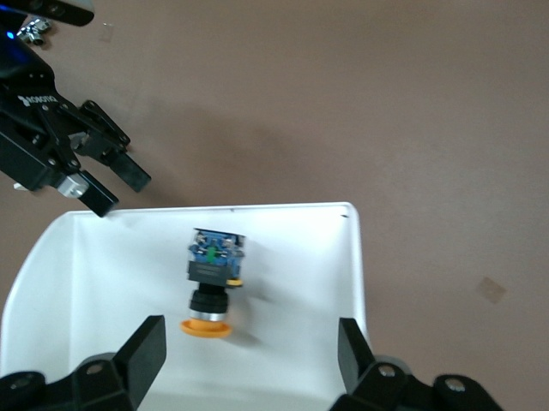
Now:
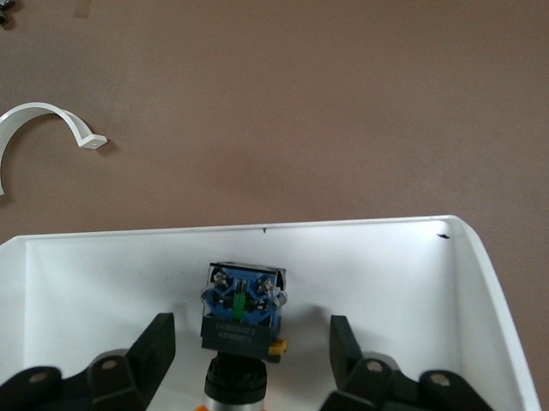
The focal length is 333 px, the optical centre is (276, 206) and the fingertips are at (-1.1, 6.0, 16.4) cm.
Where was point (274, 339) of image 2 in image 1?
[232, 278]
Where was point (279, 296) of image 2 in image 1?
[238, 251]
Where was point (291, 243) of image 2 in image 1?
[247, 219]
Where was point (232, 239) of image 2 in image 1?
[211, 215]
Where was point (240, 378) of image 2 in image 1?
[211, 297]
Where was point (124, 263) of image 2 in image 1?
[139, 230]
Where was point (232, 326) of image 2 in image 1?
[206, 266]
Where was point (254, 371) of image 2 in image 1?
[220, 295]
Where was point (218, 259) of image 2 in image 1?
[200, 227]
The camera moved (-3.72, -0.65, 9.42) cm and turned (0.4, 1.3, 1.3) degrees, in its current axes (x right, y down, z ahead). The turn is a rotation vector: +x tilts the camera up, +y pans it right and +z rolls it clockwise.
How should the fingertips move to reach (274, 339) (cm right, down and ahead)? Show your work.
Same point in image 1: (232, 278)
Lens distortion: small
Corrected for the turn = (232, 278) rotated by (-0.4, -1.3, -1.3) degrees = (226, 282)
Disparity in y = 282 - 339 = -57 px
Pixels from centre = 282 - 206 = 76 px
Depth = (focal length * move down - pixels from centre * move ahead) / disparity = (333 * (-0.65) - 76 * 9.42) / (-57) = (-216.45 - 715.92) / (-57) = -932.37 / (-57) = 16.4 cm
Right of the camera = (x - centre x) * depth / focal length = (274 - 276) * 16.4 / 333 = -0.1 cm
Down from the camera = (y - centre y) * depth / focal length = (339 - 206) * 16.4 / 333 = 6.6 cm
Offset = (right, down, depth) - fingertips = (-0.1, 6.6, 16.4) - (-1.1, 6.0, 16.4) = (1.0, 0.6, 0.0) cm
Would closing now pinch that exact spot? yes
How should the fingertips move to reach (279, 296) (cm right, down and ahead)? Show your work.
Same point in image 1: (238, 251)
Lens distortion: small
Corrected for the turn = (238, 251) rotated by (-0.4, -1.3, -1.3) degrees = (231, 254)
Disparity in x = 231 - 279 = -48 px
Pixels from centre = 231 - 276 = -45 px
Depth = (focal length * move right - pixels from centre * move ahead) / disparity = (333 * (-3.72) - (-45) * 9.42) / (-48) = (-1238.76 - (-423.9)) / (-48) = -814.86 / (-48) = 17.0 cm
Right of the camera = (x - centre x) * depth / focal length = (279 - 276) * 17.0 / 333 = 0.2 cm
Down from the camera = (y - centre y) * depth / focal length = (296 - 206) * 17.0 / 333 = 4.6 cm
Offset = (right, down, depth) - fingertips = (0.2, 4.6, 17.0) - (-1.1, 6.0, 16.4) = (1.3, -1.4, 0.6) cm
Would closing now pinch that exact spot? maybe
